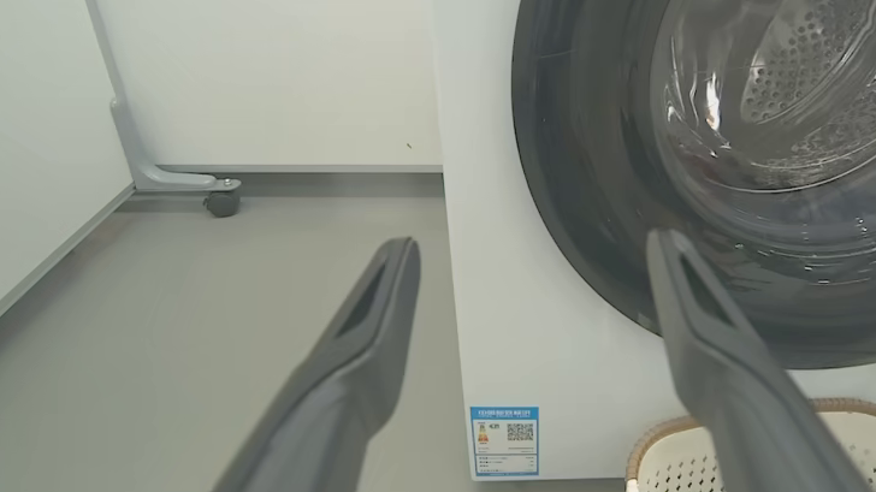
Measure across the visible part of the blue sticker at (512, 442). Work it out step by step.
Actual span ≈ 6.6 cm
Edge pixels: (472, 442), (538, 442)
Span in the image = 538 − 472 = 66 px
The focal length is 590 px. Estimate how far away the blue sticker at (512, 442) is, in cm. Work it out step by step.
Depth = focal length × actual span / span in the image = 590 × 6.6 / 66 = 59.0 cm
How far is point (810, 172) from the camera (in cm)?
50.5
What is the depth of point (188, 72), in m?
1.028
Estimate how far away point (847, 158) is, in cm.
50.2
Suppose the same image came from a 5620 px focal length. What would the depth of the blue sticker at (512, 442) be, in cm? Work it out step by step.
Depth = focal length × actual span / span in the image = 5620 × 6.6 / 66 = 562.0 cm
